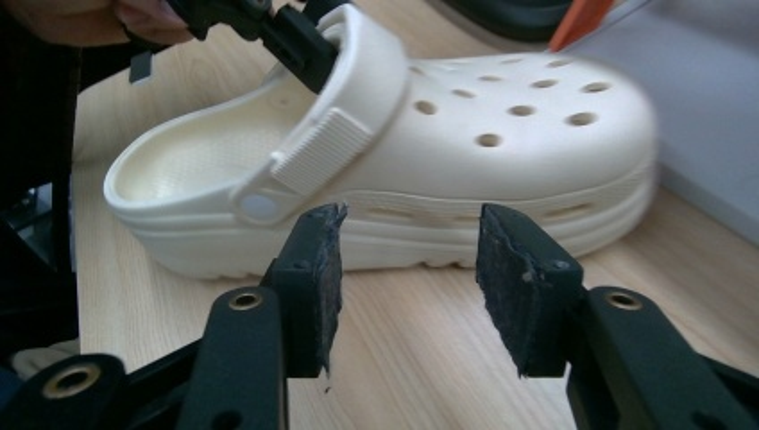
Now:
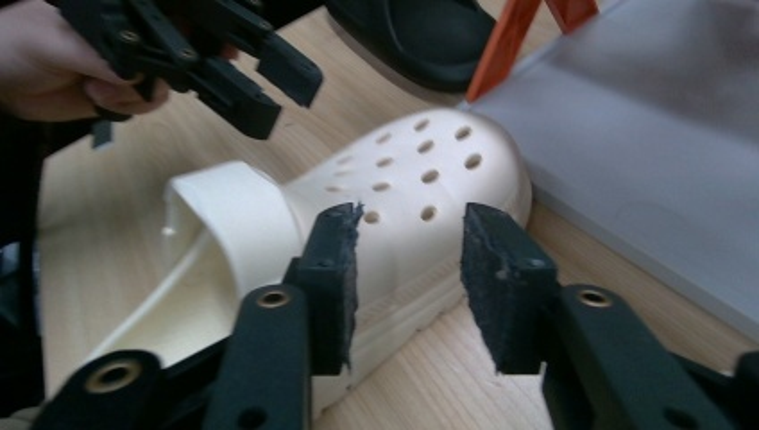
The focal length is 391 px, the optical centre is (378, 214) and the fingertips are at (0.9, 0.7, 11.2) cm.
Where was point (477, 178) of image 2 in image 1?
[574, 136]
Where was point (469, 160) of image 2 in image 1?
[578, 116]
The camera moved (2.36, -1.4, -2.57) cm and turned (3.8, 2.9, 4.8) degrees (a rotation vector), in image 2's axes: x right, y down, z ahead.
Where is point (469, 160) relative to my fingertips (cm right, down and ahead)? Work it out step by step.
Match in image 1: (578, 116)
Lens distortion: small
Without the rotation = (578, 116) rotated by (-3.8, -2.9, -4.8) degrees = (543, 130)
Shift in x = 543 − 469 = 74 px
Pixels from centre = 543 − 378 = 165 px
Depth = (focal length × move right − pixels from centre × move ahead) / shift = (391 × 2.36 − 165 × (-2.57)) / 74 = (922.76 − (-424.05)) / 74 = 1346.81 / 74 = 18.2 cm
Right of the camera = (x − centre x) × depth / focal length = (469 − 378) × 18.2 / 391 = 4.2 cm
Down from the camera = (y − centre y) × depth / focal length = (160 − 214) × 18.2 / 391 = -2.5 cm
From the fingertips = (right, down, depth) − fingertips = (4.2, -2.5, 18.2) − (0.9, 0.7, 11.2) = (3.3, -3.2, 7.0) cm
If I closed now, would that point be between the fingertips? no
